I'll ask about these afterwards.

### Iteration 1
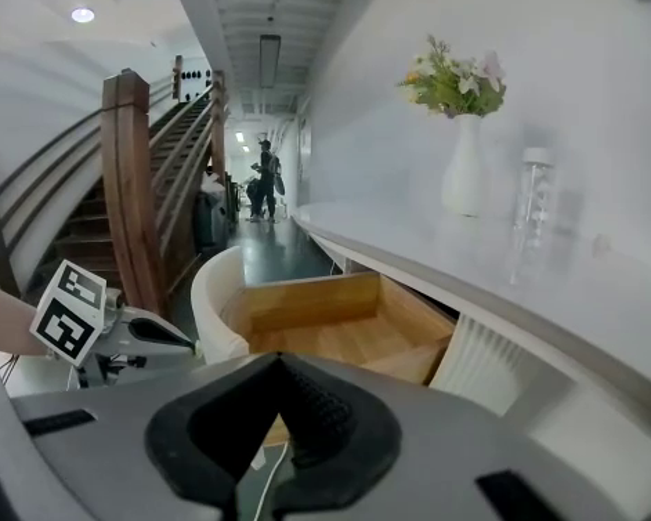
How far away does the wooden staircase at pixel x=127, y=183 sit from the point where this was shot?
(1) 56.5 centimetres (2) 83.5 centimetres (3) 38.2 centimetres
(1)
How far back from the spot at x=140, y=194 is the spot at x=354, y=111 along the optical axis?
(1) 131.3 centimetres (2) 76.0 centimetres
(2)
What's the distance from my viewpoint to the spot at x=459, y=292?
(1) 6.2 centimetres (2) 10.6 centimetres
(2)
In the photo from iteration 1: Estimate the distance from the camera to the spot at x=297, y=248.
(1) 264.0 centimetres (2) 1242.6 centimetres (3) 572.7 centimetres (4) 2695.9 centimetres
(1)

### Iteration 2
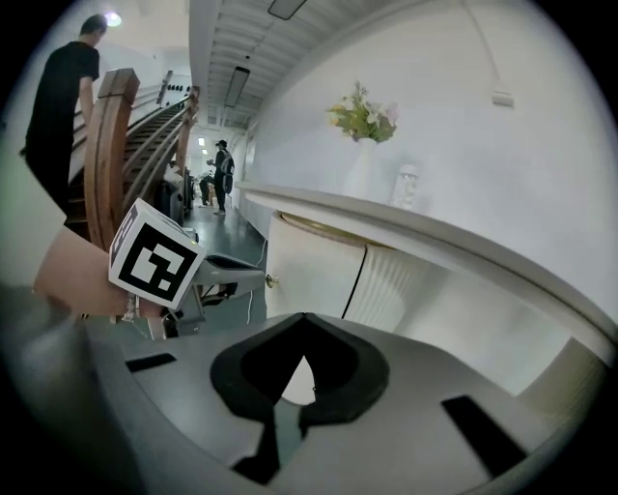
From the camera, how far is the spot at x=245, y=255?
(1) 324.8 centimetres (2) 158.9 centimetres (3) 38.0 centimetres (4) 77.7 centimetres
(2)
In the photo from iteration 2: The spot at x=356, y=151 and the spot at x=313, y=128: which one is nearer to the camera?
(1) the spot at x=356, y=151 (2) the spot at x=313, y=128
(1)
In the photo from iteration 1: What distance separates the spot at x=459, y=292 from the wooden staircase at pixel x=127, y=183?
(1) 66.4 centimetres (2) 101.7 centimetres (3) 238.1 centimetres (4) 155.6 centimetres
(2)
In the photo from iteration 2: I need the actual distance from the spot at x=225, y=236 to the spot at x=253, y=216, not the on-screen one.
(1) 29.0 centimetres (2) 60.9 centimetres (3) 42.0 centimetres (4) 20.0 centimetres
(2)
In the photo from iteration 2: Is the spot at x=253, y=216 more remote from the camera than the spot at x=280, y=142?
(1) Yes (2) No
(1)
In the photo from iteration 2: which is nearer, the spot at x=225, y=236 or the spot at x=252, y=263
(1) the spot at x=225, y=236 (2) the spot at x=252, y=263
(2)
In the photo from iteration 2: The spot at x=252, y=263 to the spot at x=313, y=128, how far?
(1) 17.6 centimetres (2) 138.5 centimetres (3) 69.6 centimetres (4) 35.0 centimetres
(2)
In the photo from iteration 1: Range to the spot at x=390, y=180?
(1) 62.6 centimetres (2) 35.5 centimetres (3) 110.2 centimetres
(3)
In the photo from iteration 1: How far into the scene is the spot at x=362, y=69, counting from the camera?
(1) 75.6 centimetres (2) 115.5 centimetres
(2)
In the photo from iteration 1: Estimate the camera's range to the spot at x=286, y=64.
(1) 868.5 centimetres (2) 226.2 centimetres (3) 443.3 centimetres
(2)
